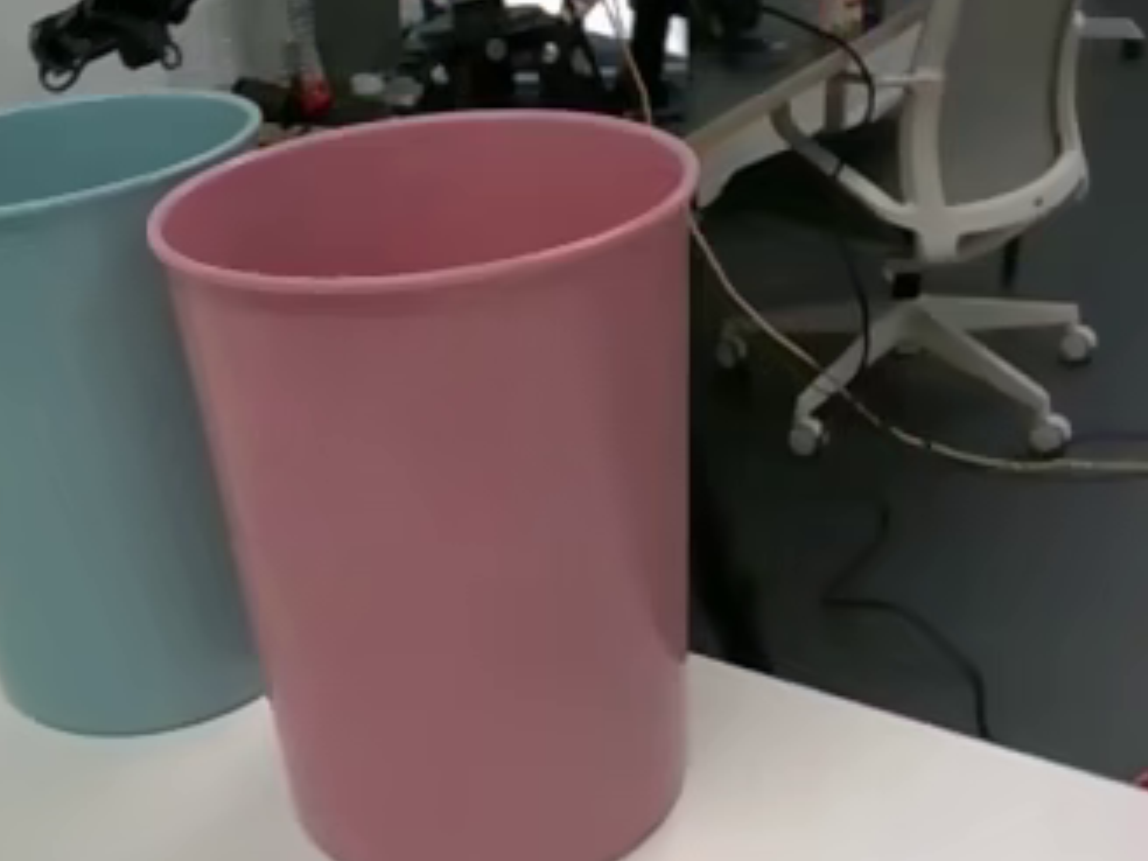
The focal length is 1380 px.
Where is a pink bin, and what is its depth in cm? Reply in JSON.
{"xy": [449, 509], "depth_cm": 38.0}
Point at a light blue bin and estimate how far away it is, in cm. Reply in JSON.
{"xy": [40, 425], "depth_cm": 48.7}
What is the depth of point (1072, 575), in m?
2.038
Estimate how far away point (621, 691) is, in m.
0.435
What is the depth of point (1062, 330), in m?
2.646
